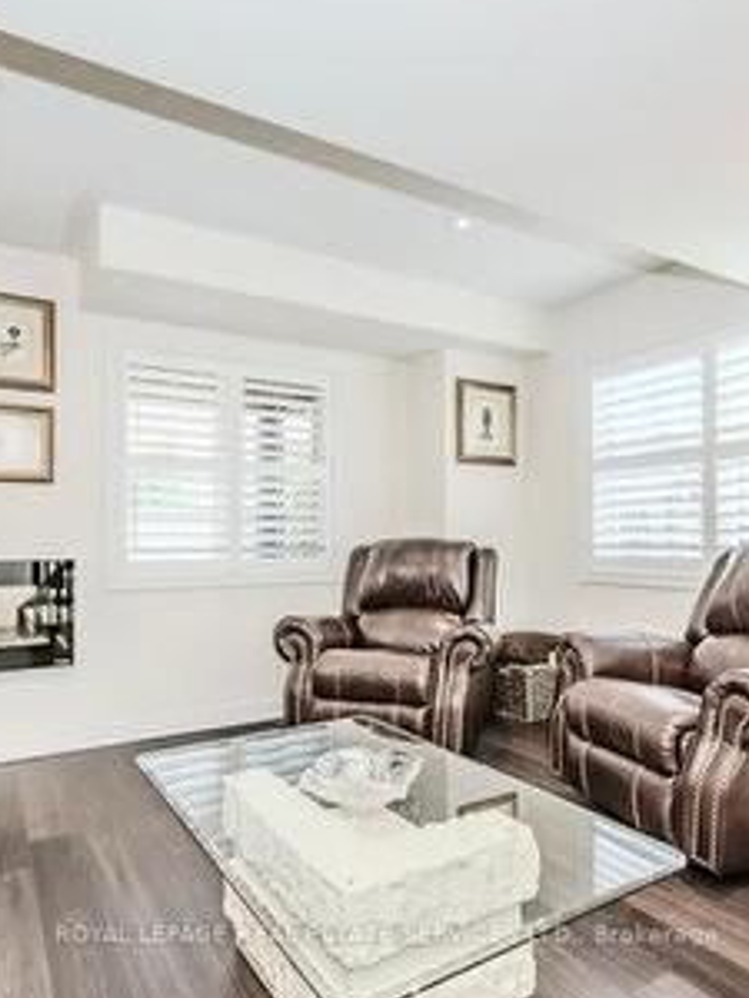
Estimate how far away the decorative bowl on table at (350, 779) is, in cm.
177.1
